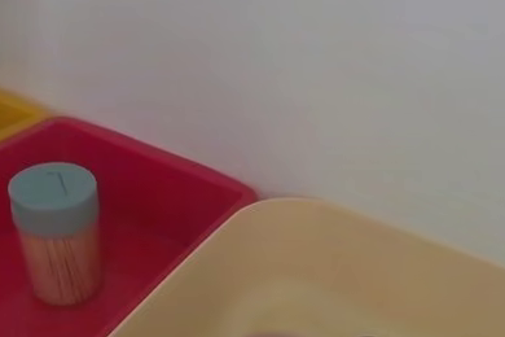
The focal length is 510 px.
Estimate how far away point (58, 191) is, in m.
0.294
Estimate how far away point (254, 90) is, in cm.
31.9
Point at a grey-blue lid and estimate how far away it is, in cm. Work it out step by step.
Position in the image: (53, 197)
Endpoints: (11, 199), (97, 199)
Size in the image = 97 - 11 = 86 px
Actual size ≈ 4.7 cm
Depth = focal length * actual size / size in the image = 510 * 4.7 / 86 = 27.9 cm
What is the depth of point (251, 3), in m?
0.292
